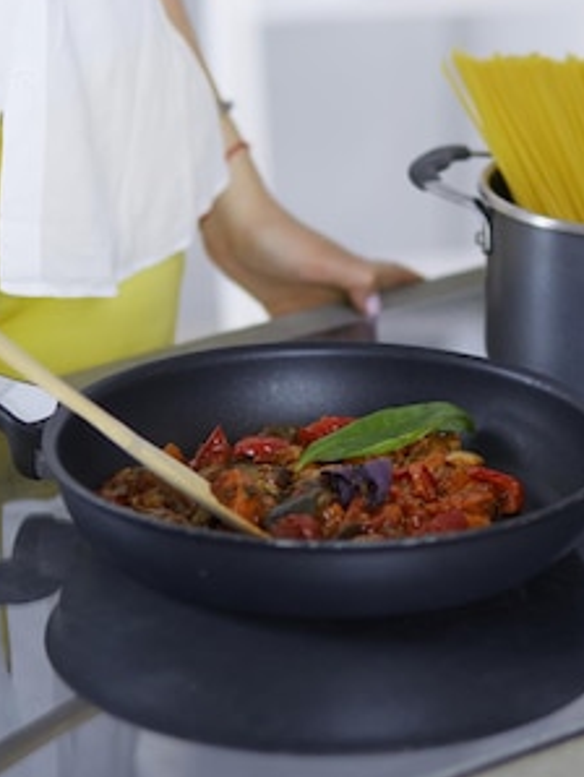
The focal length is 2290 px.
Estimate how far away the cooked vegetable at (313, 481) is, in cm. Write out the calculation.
Edges: (117, 505), (486, 460)
True size ≈ 19.4 cm
Size in pixels = √((486 − 117)² + (505 − 460)²) = 372 px
Distance from the camera = focal length × true size ÷ size in pixels = 2290 × 19.4 ÷ 372 = 119.4 cm
